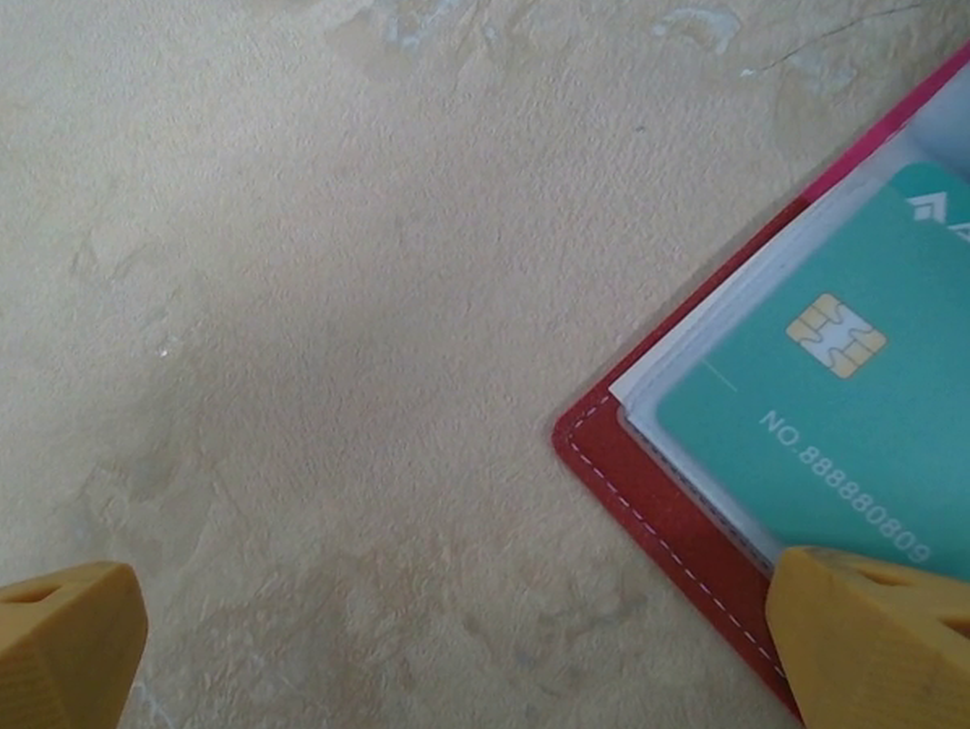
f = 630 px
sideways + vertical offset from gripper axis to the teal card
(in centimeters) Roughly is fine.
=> Move 6 cm right and 2 cm up.
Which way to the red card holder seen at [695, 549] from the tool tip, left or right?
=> Confirmed: right.
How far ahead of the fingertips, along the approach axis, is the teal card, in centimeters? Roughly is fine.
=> 1 cm ahead.
